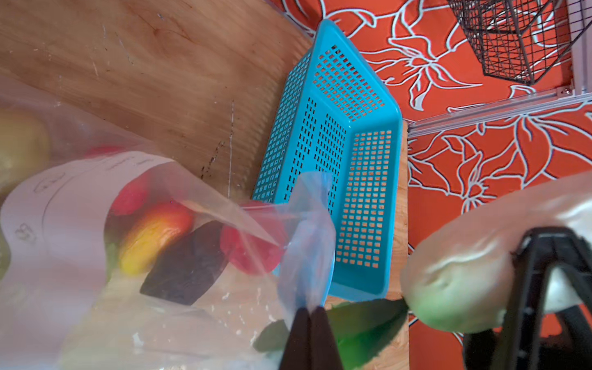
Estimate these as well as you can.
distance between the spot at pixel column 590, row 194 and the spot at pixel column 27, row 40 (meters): 0.42
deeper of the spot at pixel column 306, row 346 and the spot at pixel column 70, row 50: spot at pixel column 70, row 50
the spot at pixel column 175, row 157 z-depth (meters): 0.34
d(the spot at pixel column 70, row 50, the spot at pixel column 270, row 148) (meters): 0.25
